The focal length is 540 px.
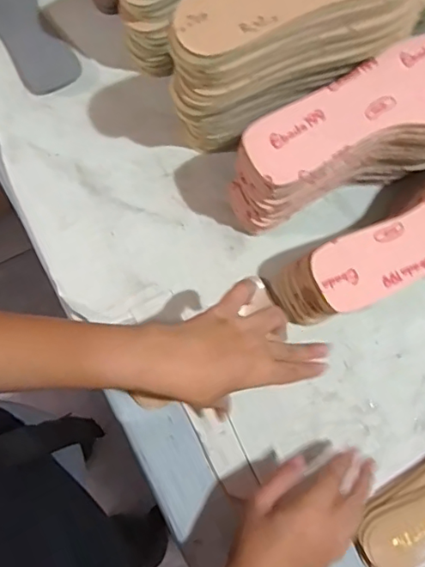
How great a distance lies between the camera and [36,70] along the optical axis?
55.7 cm

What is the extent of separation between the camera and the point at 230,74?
1.284 feet

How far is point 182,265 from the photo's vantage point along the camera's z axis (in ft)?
1.722

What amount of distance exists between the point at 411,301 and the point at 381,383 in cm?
8.5

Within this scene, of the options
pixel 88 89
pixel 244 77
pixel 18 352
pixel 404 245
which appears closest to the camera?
pixel 18 352

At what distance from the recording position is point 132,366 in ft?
1.175

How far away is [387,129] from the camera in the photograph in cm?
41.6

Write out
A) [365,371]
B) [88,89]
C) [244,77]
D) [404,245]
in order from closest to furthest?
[244,77]
[404,245]
[365,371]
[88,89]

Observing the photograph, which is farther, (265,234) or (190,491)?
(265,234)

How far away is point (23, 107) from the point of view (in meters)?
0.558

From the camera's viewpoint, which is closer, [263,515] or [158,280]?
[263,515]

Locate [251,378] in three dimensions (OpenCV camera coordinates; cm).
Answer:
(2.7, 6.7, 38.7)

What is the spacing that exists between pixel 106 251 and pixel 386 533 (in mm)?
353

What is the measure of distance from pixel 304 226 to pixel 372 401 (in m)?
0.179

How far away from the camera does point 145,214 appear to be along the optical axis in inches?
21.14

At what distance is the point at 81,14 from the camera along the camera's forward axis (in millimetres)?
605

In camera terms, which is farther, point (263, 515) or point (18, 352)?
point (263, 515)

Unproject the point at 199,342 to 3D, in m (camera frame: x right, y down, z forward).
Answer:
(-0.009, 0.040, 0.372)

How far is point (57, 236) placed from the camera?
0.523 meters

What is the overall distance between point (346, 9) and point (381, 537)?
417mm

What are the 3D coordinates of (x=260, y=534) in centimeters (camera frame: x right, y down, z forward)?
(3.4, 18.1, 40.1)

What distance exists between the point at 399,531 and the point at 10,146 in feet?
1.680

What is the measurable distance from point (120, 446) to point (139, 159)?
2.681 feet
